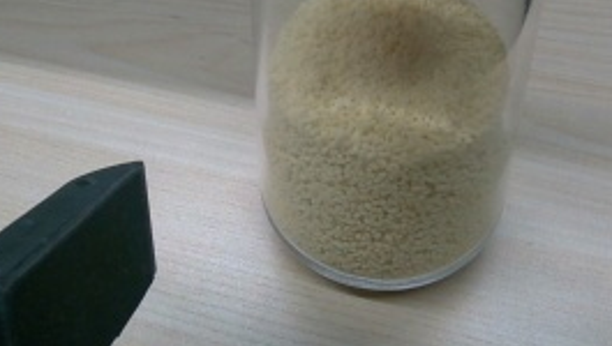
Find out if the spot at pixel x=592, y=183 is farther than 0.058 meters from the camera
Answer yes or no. yes
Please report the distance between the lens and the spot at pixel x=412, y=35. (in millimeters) That's 51 millimeters.
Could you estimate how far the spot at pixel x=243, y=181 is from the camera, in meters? 0.096 meters or so.
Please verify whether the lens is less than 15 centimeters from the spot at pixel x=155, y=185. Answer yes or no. yes
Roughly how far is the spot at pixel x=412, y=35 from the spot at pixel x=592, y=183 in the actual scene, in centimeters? Best guess: 6.0 centimeters.
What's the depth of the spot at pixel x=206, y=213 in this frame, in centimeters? 9.2 centimeters from the camera.
